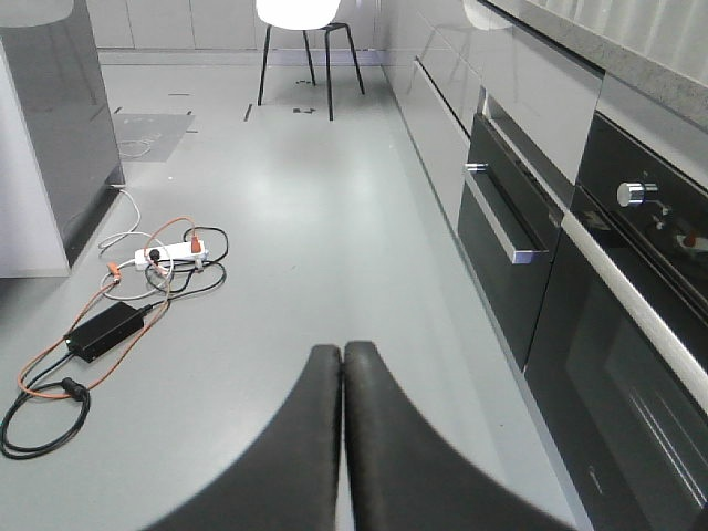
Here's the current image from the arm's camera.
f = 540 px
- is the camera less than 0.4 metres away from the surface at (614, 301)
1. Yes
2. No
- 2
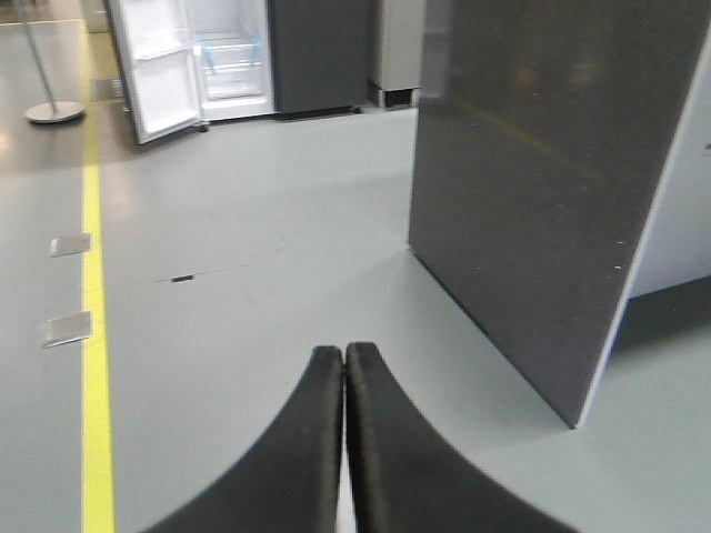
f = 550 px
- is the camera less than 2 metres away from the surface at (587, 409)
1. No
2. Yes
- 2
